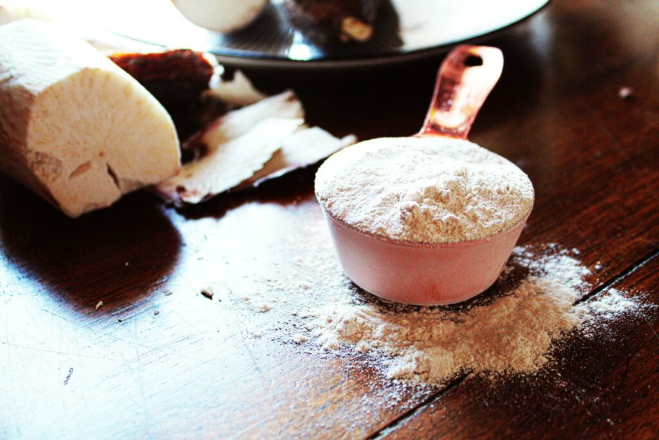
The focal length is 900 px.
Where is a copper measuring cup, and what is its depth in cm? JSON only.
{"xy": [436, 259], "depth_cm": 30.8}
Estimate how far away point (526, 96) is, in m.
0.463
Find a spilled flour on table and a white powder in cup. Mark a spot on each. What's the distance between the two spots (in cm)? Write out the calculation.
Spilled flour on table: pixel (443, 330), depth ~ 31.6 cm
White powder in cup: pixel (424, 190), depth ~ 31.3 cm
Gap across the image ~ 5.0 cm
Depth gap = 31.6 - 31.3 = 0.3 cm
Distance = sqrt(gap across the image**2 + depth gap**2) = sqrt(5.0**2 + 0.3**2) = 5.0 cm
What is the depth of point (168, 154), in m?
0.385
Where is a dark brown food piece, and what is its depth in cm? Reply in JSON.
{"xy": [176, 85], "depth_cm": 42.5}
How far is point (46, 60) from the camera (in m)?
0.353
